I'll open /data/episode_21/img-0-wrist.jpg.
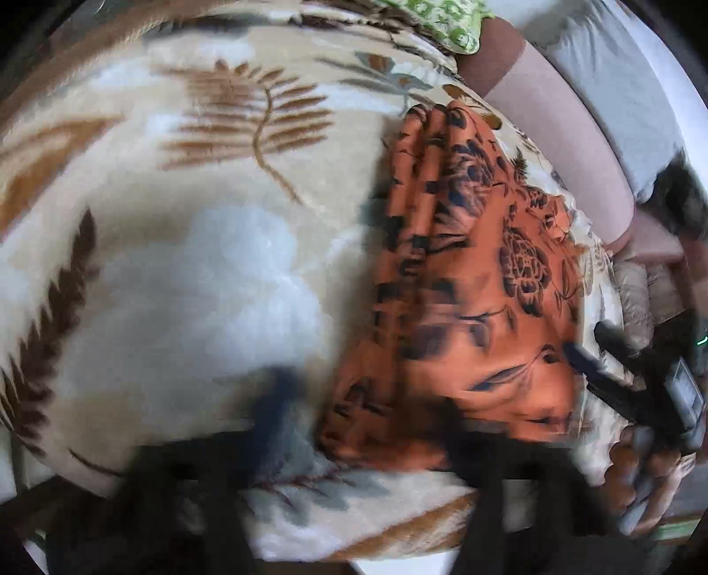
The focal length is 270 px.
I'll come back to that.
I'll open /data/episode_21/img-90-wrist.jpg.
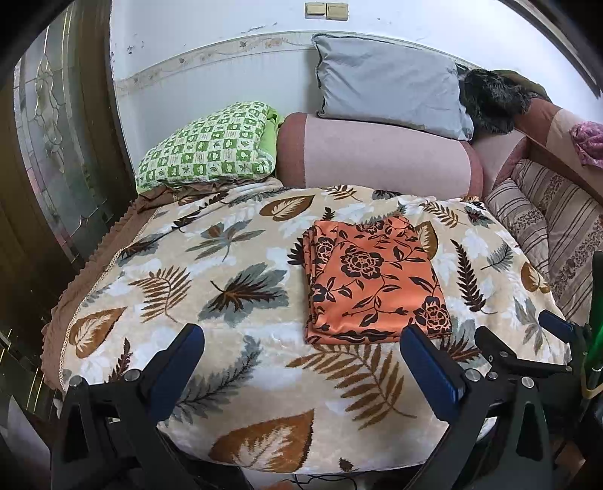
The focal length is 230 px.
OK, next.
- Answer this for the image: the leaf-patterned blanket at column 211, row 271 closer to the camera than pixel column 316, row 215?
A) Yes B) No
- A
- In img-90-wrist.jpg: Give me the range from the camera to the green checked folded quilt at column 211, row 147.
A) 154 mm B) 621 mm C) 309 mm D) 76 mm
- B
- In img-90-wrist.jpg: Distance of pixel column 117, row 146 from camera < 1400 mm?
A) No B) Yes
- B
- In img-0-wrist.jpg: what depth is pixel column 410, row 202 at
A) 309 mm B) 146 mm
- B
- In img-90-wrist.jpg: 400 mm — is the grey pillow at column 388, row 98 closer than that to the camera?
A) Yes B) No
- B
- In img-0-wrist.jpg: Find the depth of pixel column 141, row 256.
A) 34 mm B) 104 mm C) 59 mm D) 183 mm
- B
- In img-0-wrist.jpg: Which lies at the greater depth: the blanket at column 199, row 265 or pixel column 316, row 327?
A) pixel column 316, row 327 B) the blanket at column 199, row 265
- A
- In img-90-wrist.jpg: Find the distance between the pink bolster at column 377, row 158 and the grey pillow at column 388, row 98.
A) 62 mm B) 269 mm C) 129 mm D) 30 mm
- B
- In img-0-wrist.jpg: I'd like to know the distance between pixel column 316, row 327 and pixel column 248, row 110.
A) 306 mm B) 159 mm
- B
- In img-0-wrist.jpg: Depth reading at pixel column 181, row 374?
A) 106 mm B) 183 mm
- A
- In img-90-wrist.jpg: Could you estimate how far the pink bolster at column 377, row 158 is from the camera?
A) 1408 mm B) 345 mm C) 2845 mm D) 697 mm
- D
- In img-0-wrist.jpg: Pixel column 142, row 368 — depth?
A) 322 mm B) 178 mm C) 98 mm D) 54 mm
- C
